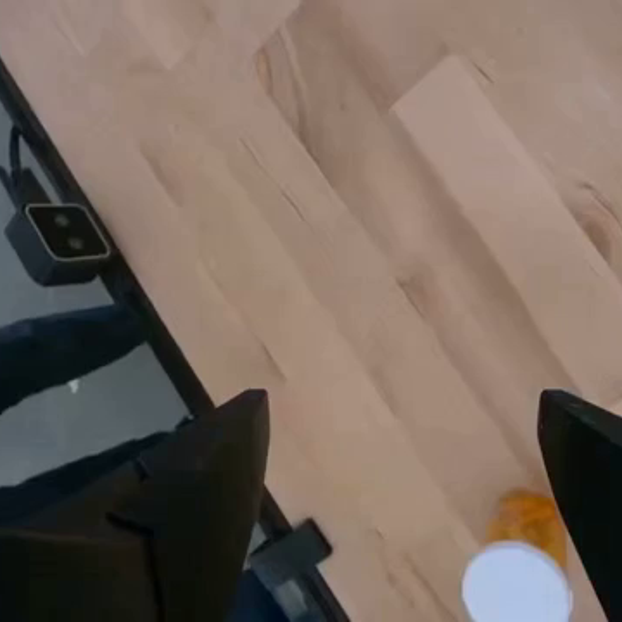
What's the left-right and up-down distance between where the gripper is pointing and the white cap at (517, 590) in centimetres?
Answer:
right 5.8, down 13.8
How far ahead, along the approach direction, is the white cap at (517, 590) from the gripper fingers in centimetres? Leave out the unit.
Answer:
8.6
